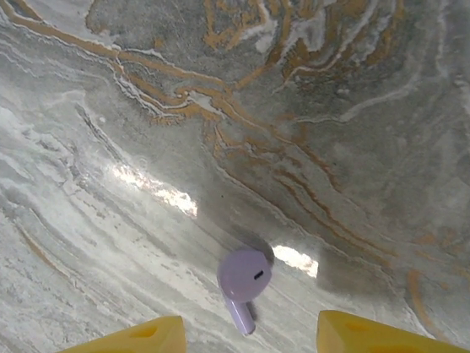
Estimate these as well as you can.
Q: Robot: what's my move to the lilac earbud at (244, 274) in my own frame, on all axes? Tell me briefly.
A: That's 2 mm left, 8 mm up and 14 mm forward.
